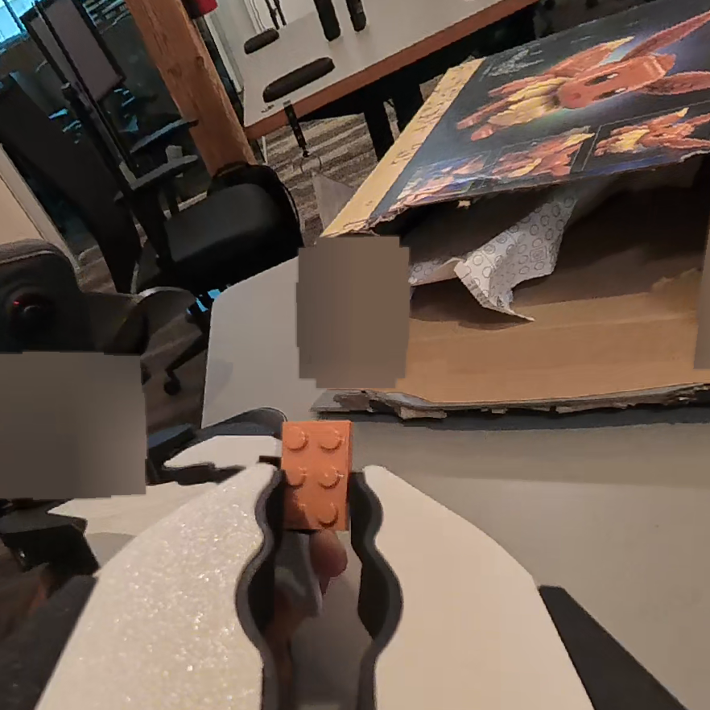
[request] is pixel [508, 682] more distant from the lens than pixel [695, 2]
Yes or no?
[reply] no
[request] is pixel [645, 495] more distant from the lens than pixel [490, 217]
Yes or no?
[reply] no
[request] is pixel [566, 489] more distant from the lens than pixel [437, 169]
Yes or no?
[reply] no
[request] depth of pixel [50, 530]
[reply] 0.168 metres from the camera.
[request] So how far is pixel [437, 169] from pixel [508, 682]?
[reply] They're about 0.399 metres apart.
